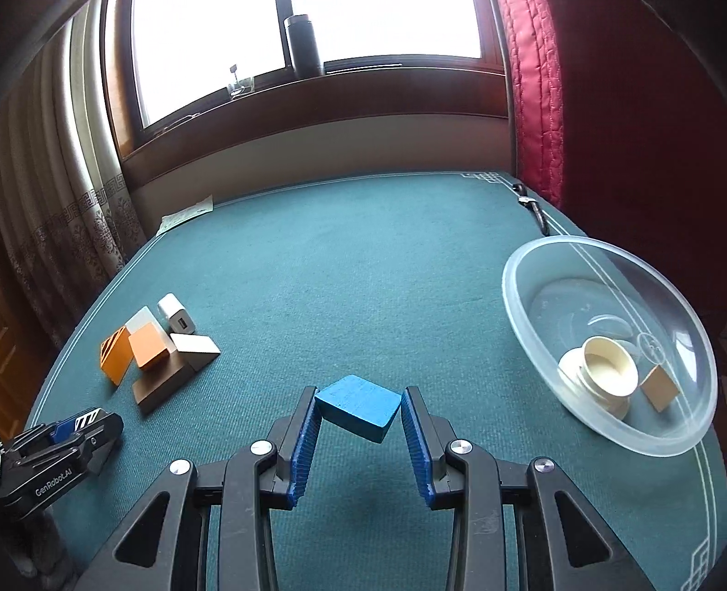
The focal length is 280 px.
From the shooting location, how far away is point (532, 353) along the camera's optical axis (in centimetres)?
13.4

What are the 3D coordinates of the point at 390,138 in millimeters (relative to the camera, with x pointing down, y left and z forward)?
(-340, -58, 542)

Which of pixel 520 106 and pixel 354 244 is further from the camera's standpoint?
pixel 520 106

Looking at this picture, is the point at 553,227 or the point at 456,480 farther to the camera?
the point at 553,227

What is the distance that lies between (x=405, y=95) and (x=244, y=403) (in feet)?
2.019

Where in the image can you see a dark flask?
(305, 39)

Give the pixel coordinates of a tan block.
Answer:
(659,388)

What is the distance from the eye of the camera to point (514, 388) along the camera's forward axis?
0.154 metres

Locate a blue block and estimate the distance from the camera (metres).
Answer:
[359, 405], 0.106 metres

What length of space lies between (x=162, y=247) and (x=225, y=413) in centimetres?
42.2

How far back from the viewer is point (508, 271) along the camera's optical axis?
0.633 ft

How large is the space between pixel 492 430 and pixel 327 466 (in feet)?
0.316

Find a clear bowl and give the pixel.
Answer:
(572, 311)

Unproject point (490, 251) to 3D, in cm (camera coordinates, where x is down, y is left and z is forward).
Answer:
(-4.9, -13.5, 27.8)

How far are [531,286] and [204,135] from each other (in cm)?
72.8

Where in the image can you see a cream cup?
(605, 369)

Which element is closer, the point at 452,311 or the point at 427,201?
the point at 452,311

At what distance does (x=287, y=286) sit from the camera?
268 mm

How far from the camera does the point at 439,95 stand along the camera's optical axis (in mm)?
479

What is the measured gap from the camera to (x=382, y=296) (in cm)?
23.9

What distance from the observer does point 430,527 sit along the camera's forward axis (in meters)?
0.100

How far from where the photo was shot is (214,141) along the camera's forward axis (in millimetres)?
539

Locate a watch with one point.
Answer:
(531, 207)
